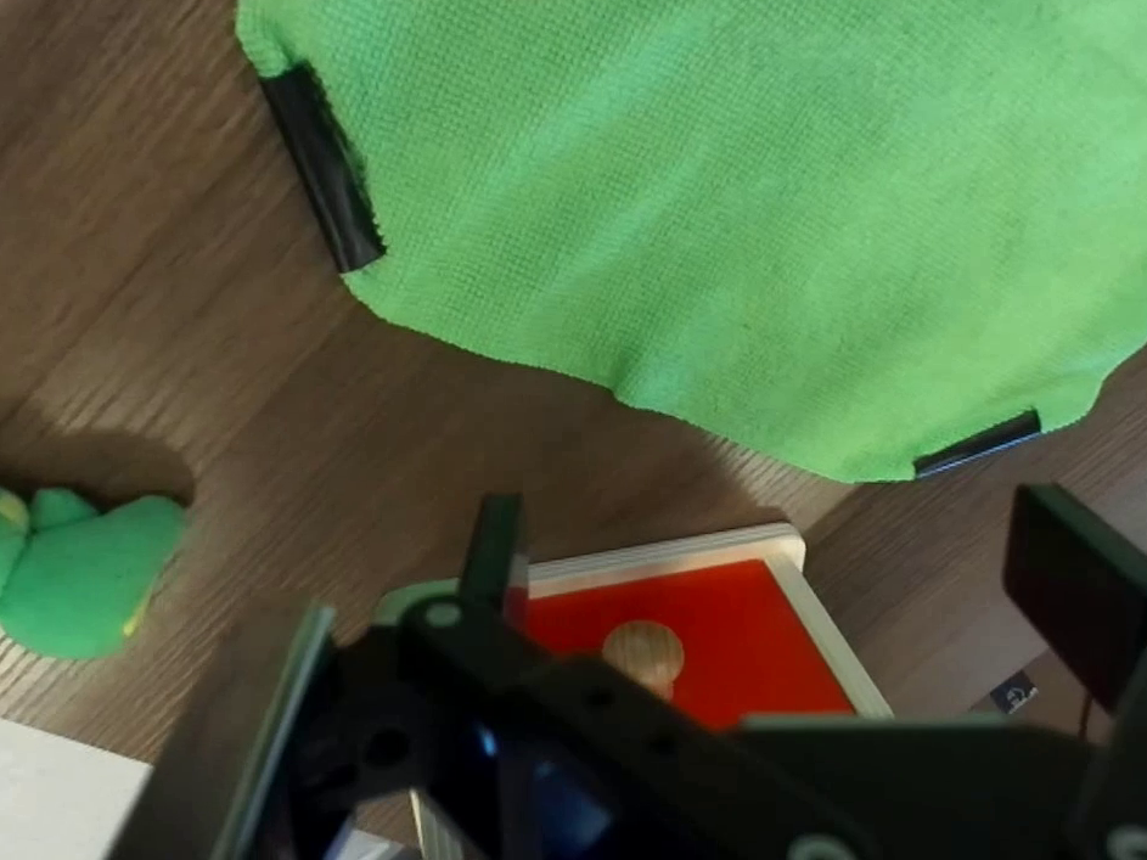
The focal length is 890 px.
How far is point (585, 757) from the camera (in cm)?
8.3
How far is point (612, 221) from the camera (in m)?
0.232
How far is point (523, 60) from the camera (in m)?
0.205
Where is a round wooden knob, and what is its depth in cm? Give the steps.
Location: (645, 651)
Endpoints: (614, 630), (680, 672)
Apparent span = sqrt((680 - 614)^2 + (672 - 630)^2) = 78 px
Actual span ≈ 2.2 cm
Distance from the camera = focal length * actual span / apparent span = 890 * 2.2 / 78 = 25.1 cm
